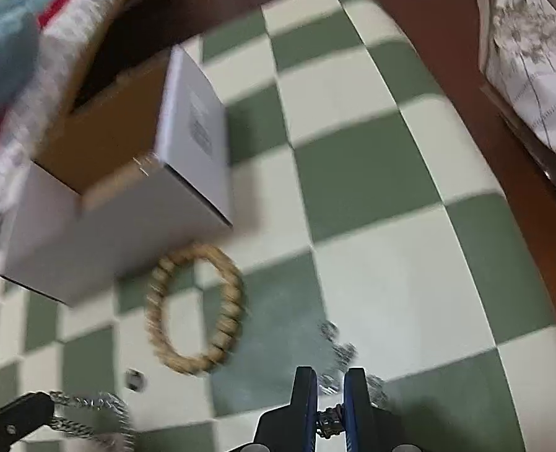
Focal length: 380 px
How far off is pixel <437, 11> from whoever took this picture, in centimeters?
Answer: About 96.0 cm
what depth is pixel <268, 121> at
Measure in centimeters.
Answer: About 27.9 cm
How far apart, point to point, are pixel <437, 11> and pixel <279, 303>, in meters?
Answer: About 1.135 m
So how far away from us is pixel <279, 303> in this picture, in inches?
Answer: About 8.1 in
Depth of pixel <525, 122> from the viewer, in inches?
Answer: About 19.5 in
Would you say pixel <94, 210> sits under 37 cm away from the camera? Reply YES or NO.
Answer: YES
